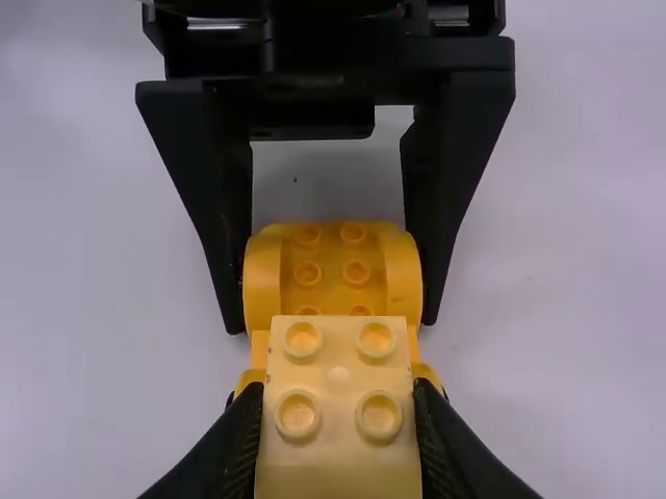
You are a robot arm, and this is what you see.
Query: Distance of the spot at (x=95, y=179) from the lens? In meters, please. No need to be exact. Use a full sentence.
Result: Measured from the camera, the spot at (x=95, y=179) is 0.19 m away.
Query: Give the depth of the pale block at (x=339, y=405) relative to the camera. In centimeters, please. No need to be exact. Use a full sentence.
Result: The camera sees the pale block at (x=339, y=405) at a depth of 8 cm.
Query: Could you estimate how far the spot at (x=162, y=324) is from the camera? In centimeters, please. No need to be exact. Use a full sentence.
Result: The estimated depth of the spot at (x=162, y=324) from the camera is 15 cm.
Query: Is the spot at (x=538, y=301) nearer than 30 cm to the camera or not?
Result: yes
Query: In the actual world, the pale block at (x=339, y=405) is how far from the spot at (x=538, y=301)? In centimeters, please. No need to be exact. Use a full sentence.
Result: As the crow flies, the pale block at (x=339, y=405) to the spot at (x=538, y=301) is 11 cm.
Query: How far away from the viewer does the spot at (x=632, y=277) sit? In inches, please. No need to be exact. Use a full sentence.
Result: The distance from the camera to the spot at (x=632, y=277) is 6 in.
